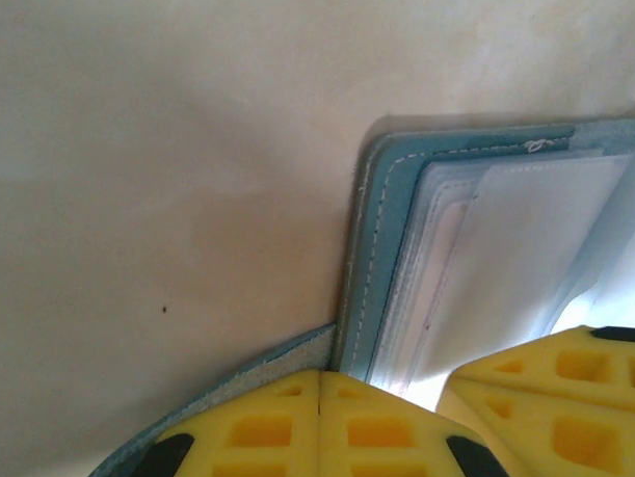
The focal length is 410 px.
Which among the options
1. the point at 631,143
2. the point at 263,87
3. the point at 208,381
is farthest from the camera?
the point at 631,143

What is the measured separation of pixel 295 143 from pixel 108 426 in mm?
58

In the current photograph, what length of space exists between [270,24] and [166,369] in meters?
0.057

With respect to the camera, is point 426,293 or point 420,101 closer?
point 420,101

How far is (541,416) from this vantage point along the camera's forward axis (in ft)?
0.242

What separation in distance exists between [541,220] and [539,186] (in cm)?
1.3

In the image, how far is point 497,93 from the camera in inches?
3.12

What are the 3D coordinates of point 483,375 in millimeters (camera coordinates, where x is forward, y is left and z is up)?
(89, -37, -30)

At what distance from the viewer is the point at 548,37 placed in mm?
79

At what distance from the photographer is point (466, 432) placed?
0.065 meters

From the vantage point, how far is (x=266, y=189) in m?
0.063

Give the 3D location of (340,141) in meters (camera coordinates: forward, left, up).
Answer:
(0.065, -0.004, 0.015)

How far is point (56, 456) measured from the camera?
0.220ft

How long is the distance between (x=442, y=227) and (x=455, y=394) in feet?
0.116

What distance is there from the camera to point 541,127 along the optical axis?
89mm

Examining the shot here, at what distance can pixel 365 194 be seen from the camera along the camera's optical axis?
7.2cm

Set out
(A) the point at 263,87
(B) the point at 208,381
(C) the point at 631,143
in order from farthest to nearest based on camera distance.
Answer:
1. (C) the point at 631,143
2. (B) the point at 208,381
3. (A) the point at 263,87

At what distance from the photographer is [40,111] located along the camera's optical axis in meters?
0.043

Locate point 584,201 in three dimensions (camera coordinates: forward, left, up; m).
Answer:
(0.111, -0.073, 0.010)

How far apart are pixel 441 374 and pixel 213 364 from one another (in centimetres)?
7.0

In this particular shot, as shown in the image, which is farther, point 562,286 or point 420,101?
point 562,286

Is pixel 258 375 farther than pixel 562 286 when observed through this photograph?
No

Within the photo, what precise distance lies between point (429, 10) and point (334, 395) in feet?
0.223
